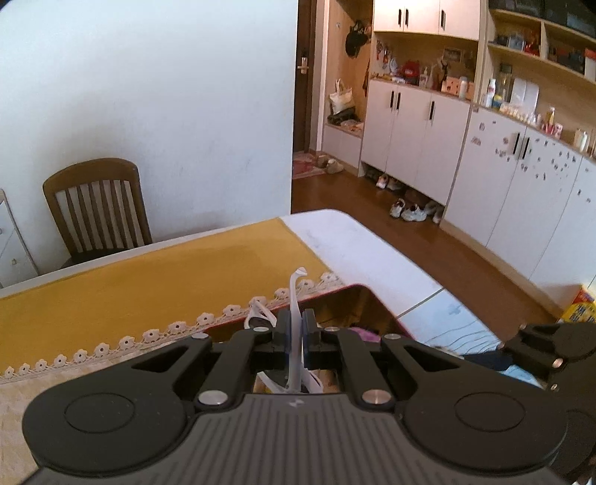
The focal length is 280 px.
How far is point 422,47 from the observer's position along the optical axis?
1.739 metres

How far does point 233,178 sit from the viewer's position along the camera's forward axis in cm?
116.6

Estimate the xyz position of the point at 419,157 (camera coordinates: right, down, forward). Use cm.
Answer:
(95.3, -69.9, 192.1)

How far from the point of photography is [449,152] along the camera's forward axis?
166.3cm

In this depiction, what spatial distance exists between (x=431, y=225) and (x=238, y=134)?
1599 millimetres

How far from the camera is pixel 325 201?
7.240ft

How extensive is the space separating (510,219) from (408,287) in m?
1.606

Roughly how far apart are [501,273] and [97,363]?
6.905 feet

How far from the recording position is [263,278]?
1.264 feet

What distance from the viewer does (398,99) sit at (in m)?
1.885

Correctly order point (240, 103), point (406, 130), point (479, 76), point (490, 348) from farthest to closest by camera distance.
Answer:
point (406, 130), point (479, 76), point (240, 103), point (490, 348)

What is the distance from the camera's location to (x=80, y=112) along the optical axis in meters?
0.677

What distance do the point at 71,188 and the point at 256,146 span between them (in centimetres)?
79.2

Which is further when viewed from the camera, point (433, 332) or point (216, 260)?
point (216, 260)

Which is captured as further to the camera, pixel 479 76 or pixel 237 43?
pixel 479 76

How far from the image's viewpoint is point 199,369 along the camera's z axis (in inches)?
3.31

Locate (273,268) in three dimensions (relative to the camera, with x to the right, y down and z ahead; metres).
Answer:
(-0.031, 0.029, 0.402)

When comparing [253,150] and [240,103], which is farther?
[253,150]

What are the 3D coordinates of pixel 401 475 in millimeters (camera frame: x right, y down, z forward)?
(19, 41, 35)

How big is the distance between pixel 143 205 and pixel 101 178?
0.638 feet

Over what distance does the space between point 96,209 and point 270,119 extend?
2.634ft

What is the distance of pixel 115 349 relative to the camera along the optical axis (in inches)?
10.57

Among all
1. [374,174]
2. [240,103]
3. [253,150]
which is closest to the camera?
[240,103]
